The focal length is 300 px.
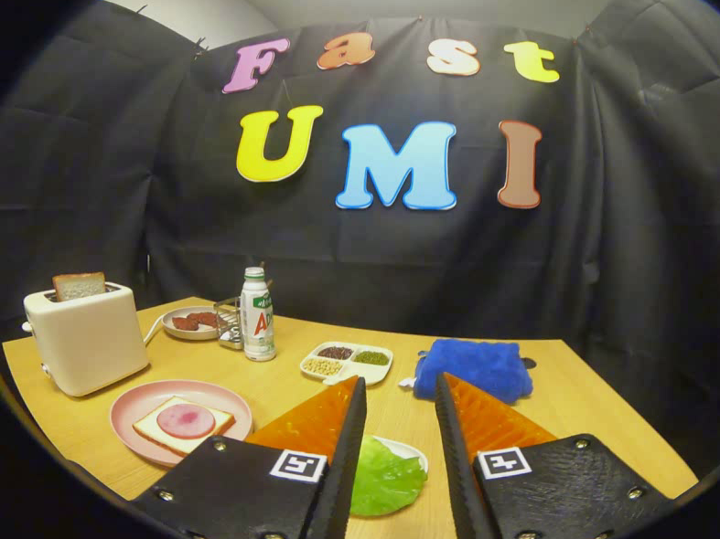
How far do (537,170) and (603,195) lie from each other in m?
0.165

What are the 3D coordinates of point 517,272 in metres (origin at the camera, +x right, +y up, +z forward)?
(0.319, -0.010, 0.553)

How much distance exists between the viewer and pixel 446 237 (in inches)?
22.85

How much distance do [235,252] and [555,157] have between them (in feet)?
2.642

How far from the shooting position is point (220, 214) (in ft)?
2.426

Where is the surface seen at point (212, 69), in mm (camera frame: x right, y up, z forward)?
(-482, 673, 621)

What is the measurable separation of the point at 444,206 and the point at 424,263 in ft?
0.458

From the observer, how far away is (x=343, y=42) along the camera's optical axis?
1.737 ft

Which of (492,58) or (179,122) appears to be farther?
(179,122)

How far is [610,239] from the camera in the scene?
0.461 m

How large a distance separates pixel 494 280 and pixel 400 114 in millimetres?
463

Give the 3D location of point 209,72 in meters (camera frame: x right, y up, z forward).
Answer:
(-0.496, 0.668, 0.627)

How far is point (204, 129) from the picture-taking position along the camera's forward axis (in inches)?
28.26

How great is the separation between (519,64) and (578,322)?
2.242 ft

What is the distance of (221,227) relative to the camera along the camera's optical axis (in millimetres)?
741

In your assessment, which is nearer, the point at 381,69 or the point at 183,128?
the point at 381,69

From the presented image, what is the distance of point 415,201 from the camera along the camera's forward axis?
23.33 inches

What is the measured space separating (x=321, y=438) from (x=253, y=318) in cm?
37.4

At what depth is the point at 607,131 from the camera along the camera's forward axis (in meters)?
0.432

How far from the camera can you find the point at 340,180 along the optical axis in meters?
0.637
